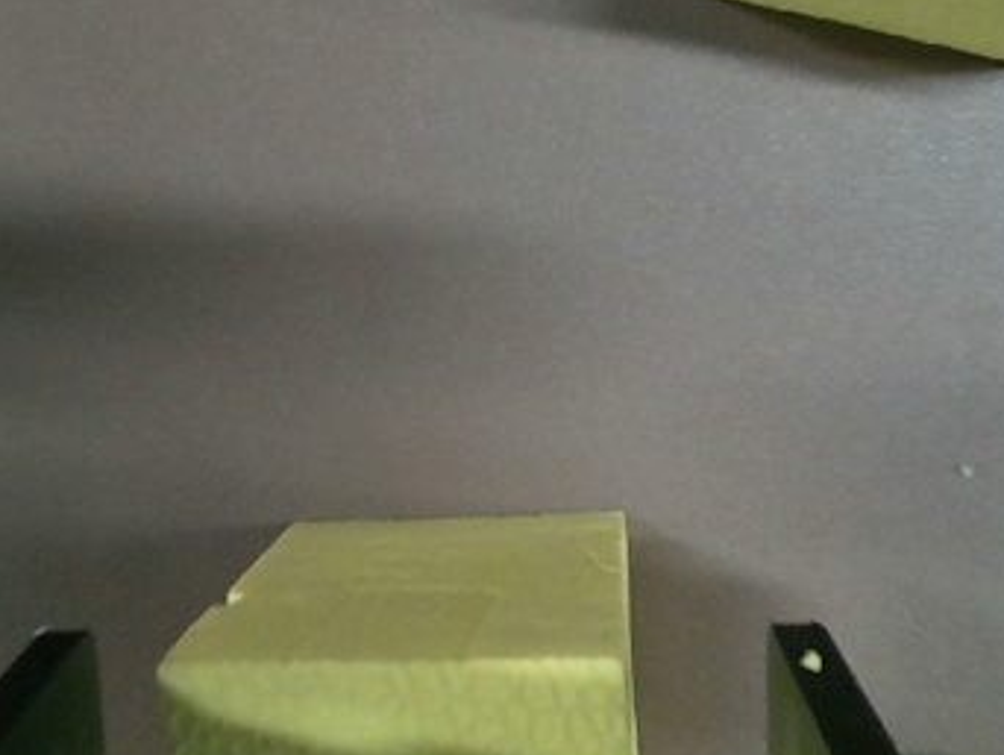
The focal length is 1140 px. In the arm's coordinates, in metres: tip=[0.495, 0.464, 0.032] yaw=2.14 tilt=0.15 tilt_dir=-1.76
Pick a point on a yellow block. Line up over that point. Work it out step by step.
Yellow block: pixel (403, 709)
Going straight down, the gripper lands at: (437, 641)
Gap right in the picture ≈ 0.000 m
Gap up in the picture ≈ 0.002 m
Picture right, in the arm's axes = (cos(yaw), sin(yaw)) = (cos(2.14), sin(2.14)) = (-0.539, 0.842)
Picture up, in the arm's axes = (-sin(yaw), cos(yaw)) = (-0.842, -0.539)
Move = gap right × picture right + gap up × picture up = 0.000 × (-0.539, 0.842) + 0.002 × (-0.842, -0.539) = (-0.002, -0.001) m
Target = tip + move = (0.495, 0.464) + (-0.002, -0.001) = (0.493, 0.463) m
Distance to move = √((-0.002)² + (-0.001)²) = 0.002 m
Lined up already (within 0.02 m)? 0.002 < 0.02, so yes
